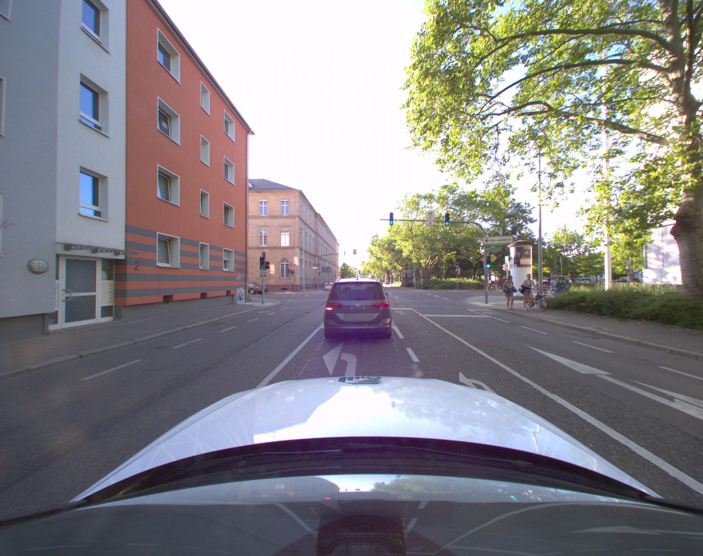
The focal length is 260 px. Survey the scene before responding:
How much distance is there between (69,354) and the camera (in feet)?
18.1

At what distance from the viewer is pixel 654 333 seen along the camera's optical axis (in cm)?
724

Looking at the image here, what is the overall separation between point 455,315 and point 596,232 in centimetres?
850

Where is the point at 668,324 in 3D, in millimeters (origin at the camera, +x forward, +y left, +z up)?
(7794, -9235, -1411)

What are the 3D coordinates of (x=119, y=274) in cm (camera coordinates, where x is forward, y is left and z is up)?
(927, 837, 7)

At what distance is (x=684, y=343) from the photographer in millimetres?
6189

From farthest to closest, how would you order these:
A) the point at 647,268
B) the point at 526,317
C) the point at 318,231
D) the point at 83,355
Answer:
the point at 318,231 → the point at 647,268 → the point at 526,317 → the point at 83,355

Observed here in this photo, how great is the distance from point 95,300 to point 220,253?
23.0 ft

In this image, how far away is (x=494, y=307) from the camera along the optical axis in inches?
587

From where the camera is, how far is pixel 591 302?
34.3 ft

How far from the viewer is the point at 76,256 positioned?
806 centimetres

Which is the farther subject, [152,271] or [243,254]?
[243,254]

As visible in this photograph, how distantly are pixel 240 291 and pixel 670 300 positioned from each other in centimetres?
1957

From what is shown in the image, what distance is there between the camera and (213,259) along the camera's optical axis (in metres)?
14.6

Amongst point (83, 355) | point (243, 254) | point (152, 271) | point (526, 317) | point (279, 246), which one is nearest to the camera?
point (83, 355)

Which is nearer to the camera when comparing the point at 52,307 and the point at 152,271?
the point at 52,307

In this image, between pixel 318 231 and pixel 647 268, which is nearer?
pixel 647 268

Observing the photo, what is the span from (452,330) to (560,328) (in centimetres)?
396

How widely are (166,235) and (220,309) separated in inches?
173

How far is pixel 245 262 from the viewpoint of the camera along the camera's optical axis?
18.5 meters

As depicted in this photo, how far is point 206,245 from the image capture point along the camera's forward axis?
1416cm

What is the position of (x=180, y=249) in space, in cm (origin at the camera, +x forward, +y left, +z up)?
(1200, 803, 123)

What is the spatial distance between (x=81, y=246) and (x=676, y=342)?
16.1m
